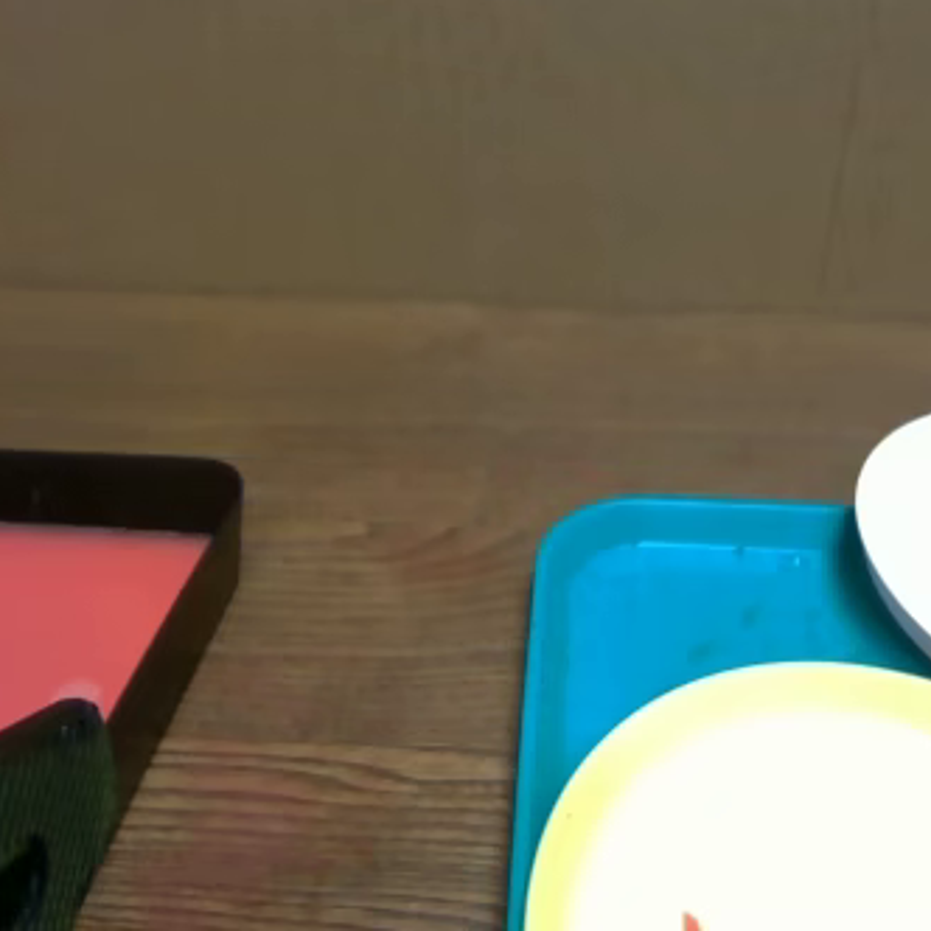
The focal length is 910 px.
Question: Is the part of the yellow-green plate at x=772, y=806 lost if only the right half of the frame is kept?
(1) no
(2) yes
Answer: 1

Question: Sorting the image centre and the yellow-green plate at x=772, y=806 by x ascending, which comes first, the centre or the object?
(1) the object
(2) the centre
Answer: 2

